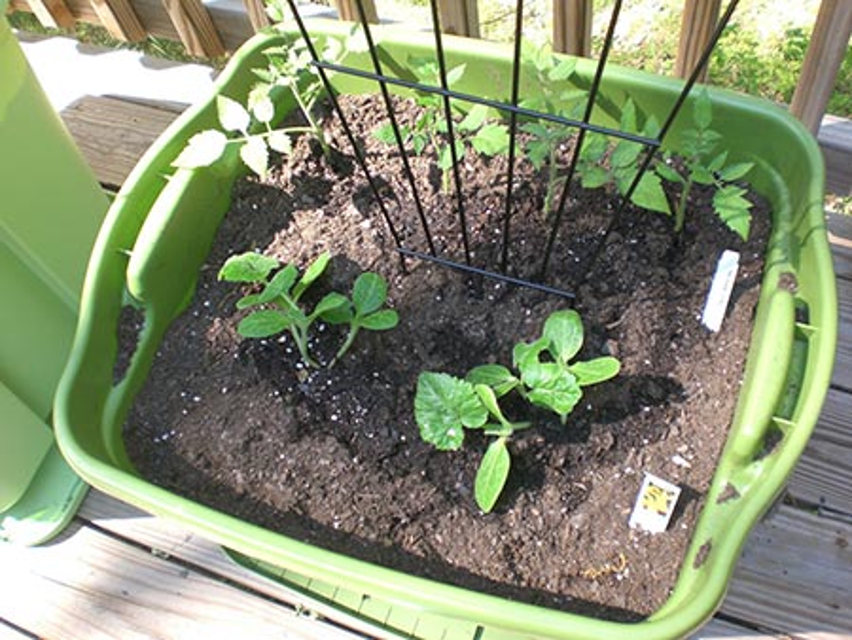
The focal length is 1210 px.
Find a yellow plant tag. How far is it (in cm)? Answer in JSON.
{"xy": [654, 504], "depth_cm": 88.7}
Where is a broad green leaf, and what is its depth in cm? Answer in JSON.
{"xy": [447, 409], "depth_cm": 90.9}
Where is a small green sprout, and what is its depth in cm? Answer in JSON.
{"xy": [498, 381], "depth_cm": 92.5}
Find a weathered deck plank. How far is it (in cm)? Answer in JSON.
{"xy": [116, 133], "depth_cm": 144.4}
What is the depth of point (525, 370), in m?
0.907
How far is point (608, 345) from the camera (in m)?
0.956
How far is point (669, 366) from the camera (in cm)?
94.8
